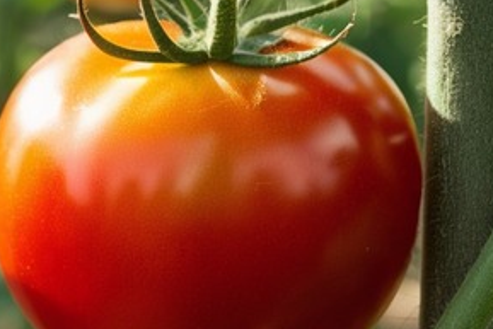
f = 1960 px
distance from camera to the curled sepal at pixel (x=147, y=0)? Use mm. Roughly is fine.
Maybe 339 millimetres.

